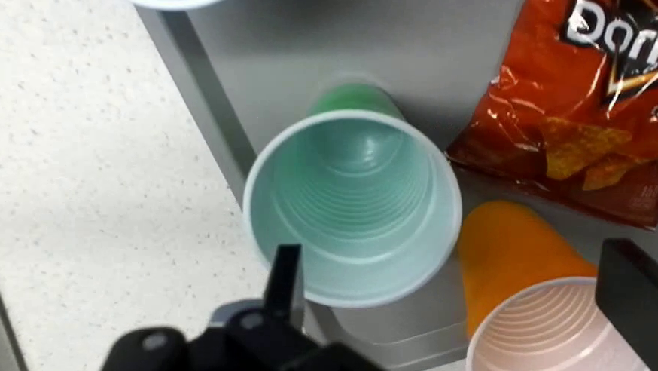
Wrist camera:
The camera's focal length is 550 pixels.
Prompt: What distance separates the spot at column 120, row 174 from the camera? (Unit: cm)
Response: 36.2 cm

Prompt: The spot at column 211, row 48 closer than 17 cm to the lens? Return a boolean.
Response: false

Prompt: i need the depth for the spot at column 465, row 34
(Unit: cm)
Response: 31.6 cm

